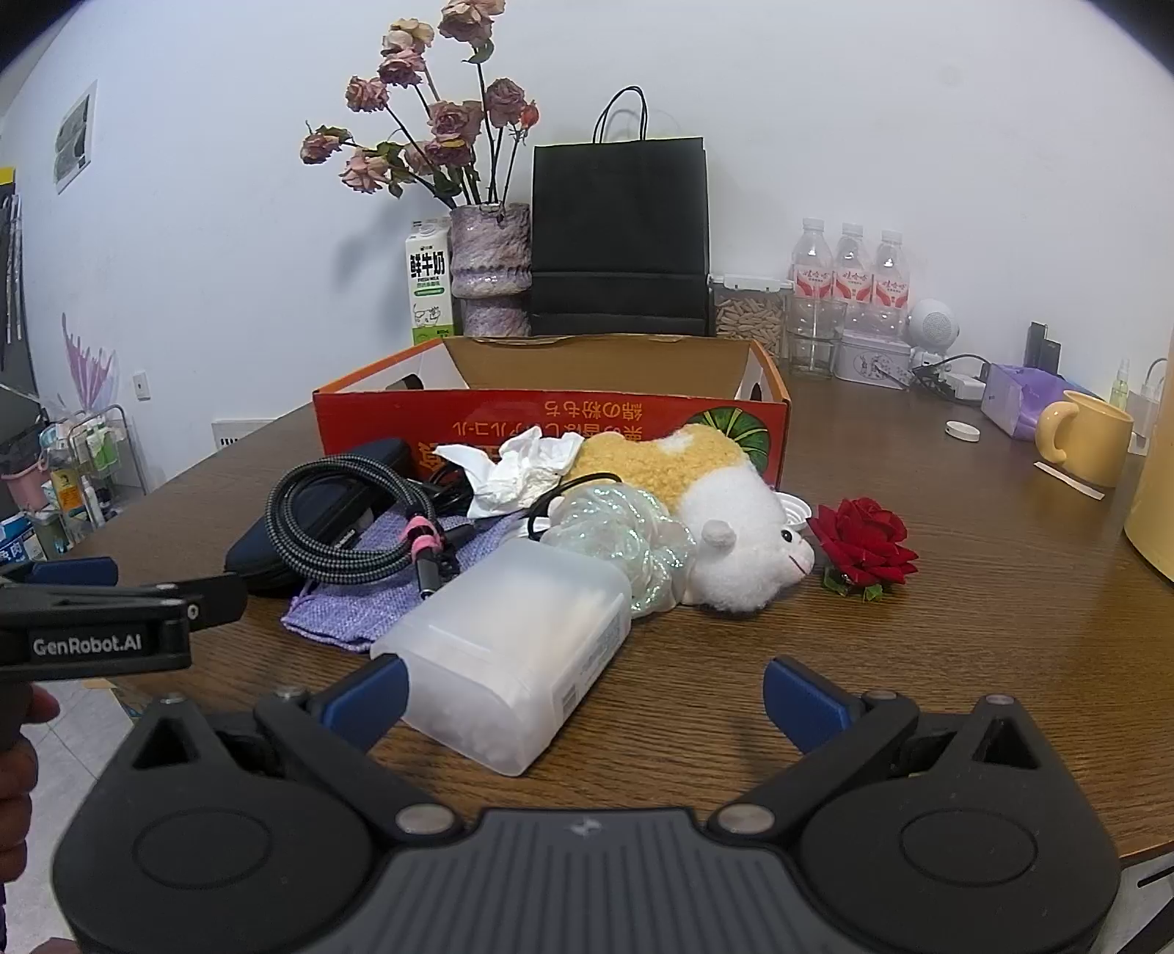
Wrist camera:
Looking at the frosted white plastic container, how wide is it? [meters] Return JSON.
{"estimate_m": 0.062}
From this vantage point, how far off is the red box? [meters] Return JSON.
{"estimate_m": 0.332}
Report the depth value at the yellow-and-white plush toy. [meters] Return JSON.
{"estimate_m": 0.260}
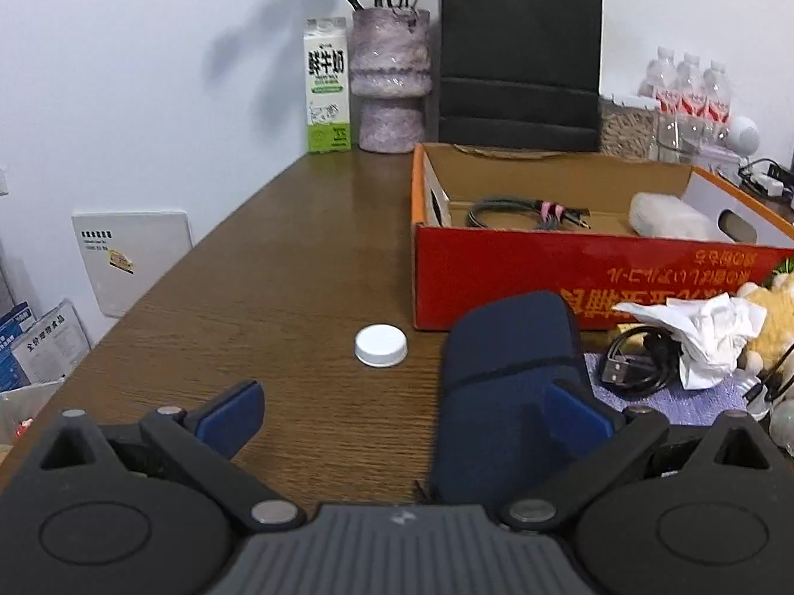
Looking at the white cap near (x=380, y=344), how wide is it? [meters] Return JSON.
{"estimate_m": 0.030}
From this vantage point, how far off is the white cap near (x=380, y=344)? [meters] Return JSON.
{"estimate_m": 0.257}
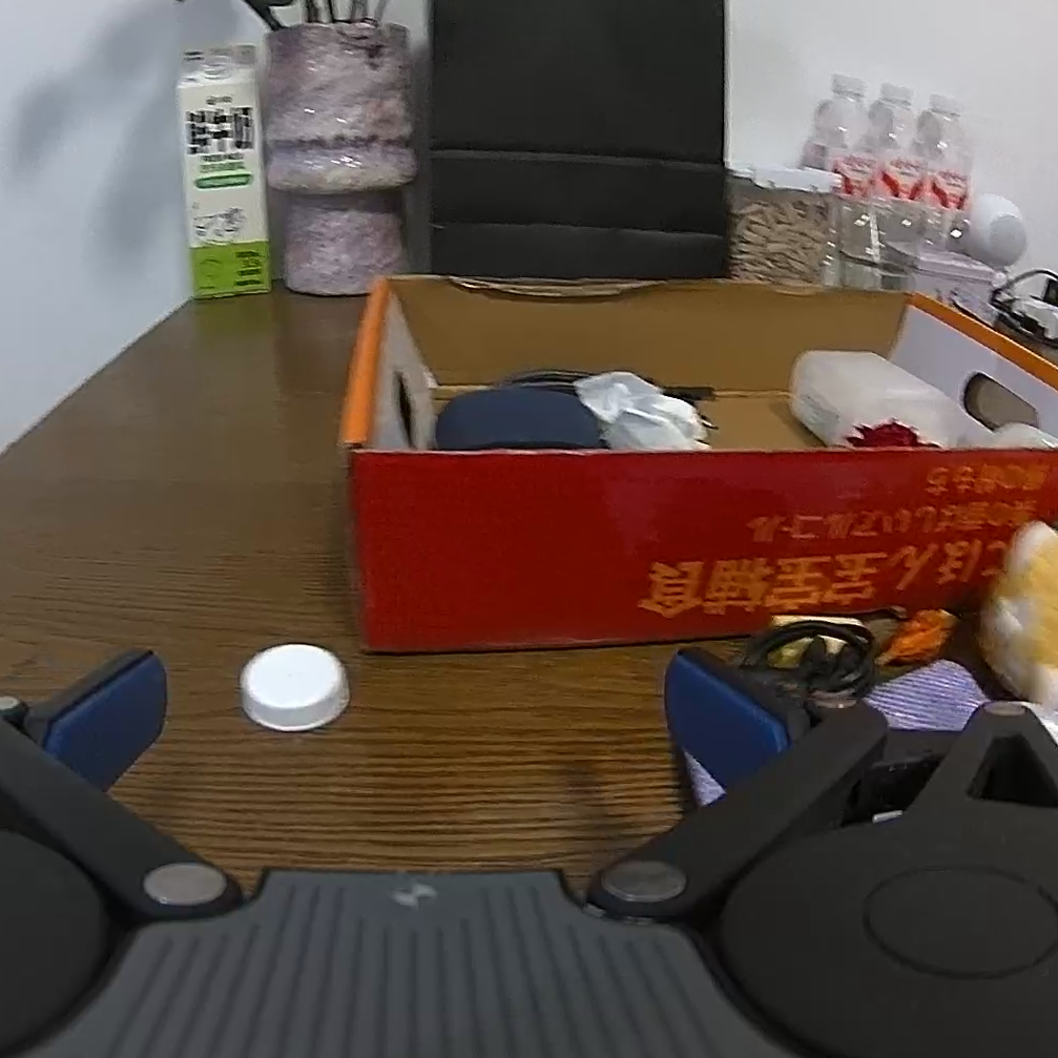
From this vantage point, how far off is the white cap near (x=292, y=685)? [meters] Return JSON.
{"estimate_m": 0.221}
